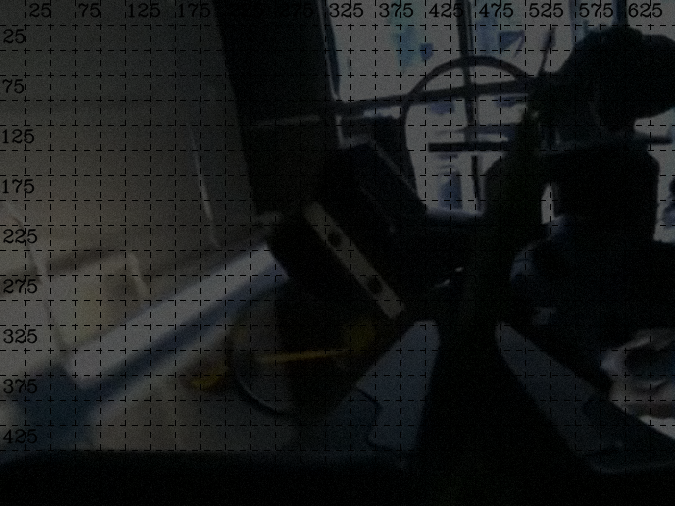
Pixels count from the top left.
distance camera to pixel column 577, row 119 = 35.4 centimeters
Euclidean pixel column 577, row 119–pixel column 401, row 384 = 34.0 centimeters
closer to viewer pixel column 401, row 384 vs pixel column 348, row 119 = Pixel column 401, row 384
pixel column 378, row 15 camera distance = 316.8 centimeters
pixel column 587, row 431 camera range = 5.9 centimeters
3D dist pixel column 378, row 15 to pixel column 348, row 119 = 63.1 centimeters
